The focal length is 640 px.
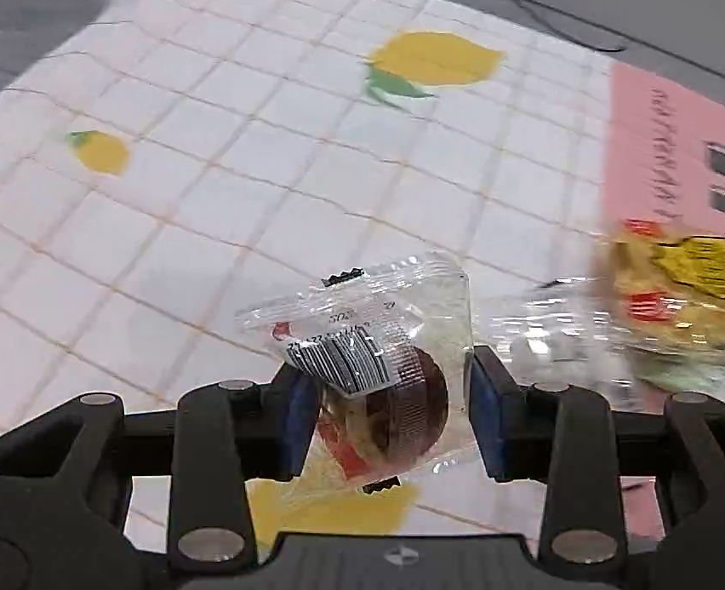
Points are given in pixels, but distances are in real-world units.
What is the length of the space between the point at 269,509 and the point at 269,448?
143 millimetres

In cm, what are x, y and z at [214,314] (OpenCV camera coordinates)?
(-6.7, 1.0, 28.3)

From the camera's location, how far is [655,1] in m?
1.235

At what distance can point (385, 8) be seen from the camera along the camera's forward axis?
18.34 inches

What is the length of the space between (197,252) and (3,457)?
229 millimetres

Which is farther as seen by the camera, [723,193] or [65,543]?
[723,193]

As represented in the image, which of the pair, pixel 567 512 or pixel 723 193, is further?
pixel 723 193

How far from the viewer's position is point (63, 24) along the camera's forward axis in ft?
3.709

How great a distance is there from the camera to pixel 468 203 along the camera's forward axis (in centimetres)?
34.7

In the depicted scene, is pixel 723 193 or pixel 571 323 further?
pixel 723 193

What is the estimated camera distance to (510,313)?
0.997 ft

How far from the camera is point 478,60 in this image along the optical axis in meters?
0.436

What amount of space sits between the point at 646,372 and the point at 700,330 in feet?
0.105

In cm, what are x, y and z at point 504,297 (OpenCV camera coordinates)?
(7.0, 0.2, 31.1)

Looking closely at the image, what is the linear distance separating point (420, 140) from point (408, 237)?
0.080 meters

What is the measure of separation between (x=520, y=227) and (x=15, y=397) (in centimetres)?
26.8

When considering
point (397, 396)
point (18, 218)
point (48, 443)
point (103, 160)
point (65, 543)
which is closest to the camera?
point (65, 543)

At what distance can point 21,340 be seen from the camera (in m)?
0.258

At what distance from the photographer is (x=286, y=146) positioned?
355mm

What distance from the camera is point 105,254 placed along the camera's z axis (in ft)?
0.963

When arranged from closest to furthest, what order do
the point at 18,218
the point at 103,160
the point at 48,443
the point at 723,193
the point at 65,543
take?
the point at 65,543, the point at 48,443, the point at 18,218, the point at 103,160, the point at 723,193

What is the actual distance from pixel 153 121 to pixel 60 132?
58 millimetres

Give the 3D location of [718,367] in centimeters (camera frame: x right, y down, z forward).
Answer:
(16.4, 3.8, 26.1)
